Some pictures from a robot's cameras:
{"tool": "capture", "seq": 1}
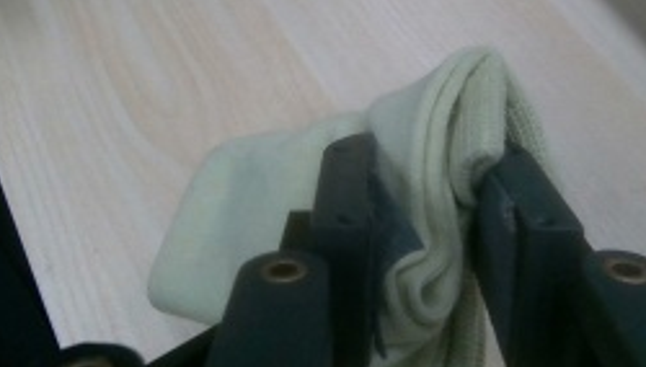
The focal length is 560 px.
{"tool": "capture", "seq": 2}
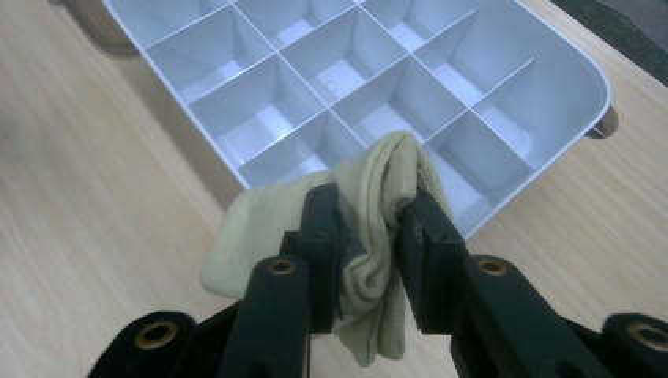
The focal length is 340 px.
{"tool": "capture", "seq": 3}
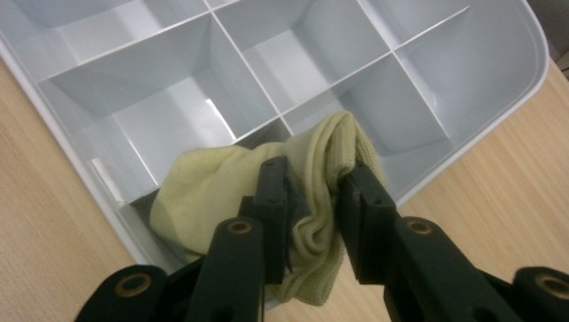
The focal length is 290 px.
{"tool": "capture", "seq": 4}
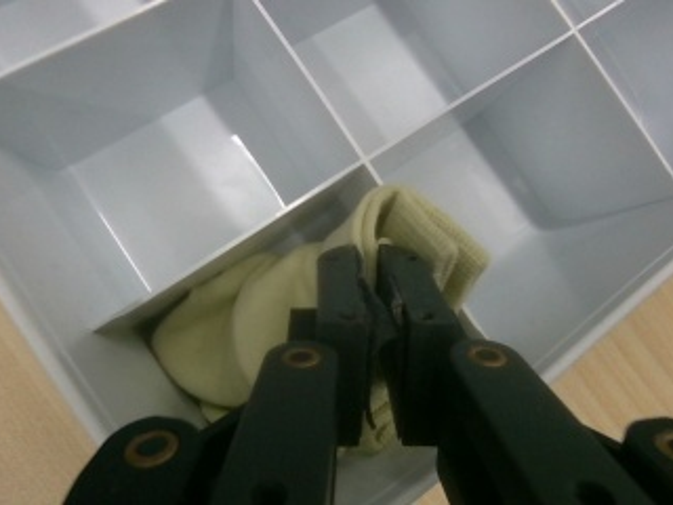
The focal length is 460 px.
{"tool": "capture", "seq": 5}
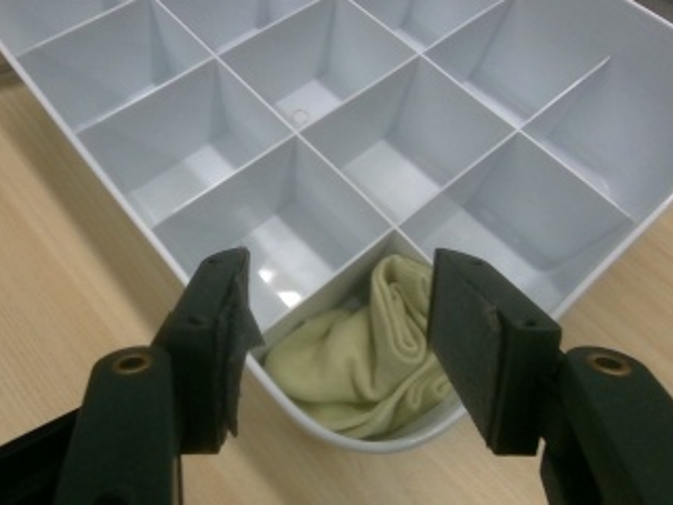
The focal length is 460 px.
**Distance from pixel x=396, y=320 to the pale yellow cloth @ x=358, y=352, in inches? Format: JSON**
{"answer_in": 0.7}

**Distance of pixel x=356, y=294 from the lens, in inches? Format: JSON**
{"answer_in": 8.0}

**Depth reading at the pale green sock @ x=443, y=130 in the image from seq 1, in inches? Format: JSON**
{"answer_in": 3.6}

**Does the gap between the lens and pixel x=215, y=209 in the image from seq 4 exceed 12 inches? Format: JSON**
{"answer": false}

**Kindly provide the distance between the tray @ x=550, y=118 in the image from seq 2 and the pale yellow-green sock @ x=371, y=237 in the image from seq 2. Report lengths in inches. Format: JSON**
{"answer_in": 10.1}

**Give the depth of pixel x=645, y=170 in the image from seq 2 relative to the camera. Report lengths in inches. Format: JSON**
{"answer_in": 11.5}

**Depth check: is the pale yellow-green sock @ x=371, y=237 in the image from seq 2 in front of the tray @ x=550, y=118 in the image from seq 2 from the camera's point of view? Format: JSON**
{"answer": true}

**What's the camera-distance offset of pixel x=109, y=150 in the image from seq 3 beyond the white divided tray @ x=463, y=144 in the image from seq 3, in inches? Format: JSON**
{"answer_in": 1.1}

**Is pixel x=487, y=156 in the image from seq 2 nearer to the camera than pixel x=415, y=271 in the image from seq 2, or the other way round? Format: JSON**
{"answer": "pixel x=415, y=271 in the image from seq 2"}

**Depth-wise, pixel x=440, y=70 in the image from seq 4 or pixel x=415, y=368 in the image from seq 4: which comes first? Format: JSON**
{"answer": "pixel x=415, y=368 in the image from seq 4"}

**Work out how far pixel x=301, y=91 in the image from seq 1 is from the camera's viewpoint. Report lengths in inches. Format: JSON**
{"answer_in": 7.5}

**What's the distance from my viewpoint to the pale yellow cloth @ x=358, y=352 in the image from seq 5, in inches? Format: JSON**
{"answer_in": 7.0}

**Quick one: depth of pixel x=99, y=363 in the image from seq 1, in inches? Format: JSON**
{"answer_in": 2.4}

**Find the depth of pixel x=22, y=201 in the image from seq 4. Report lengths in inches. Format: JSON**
{"answer_in": 4.3}

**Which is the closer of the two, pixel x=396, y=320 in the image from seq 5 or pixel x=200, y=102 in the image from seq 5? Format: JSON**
{"answer": "pixel x=396, y=320 in the image from seq 5"}

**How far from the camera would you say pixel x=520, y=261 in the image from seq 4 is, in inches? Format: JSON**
{"answer_in": 7.2}

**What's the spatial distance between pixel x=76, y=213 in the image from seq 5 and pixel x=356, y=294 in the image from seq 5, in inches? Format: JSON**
{"answer_in": 6.3}

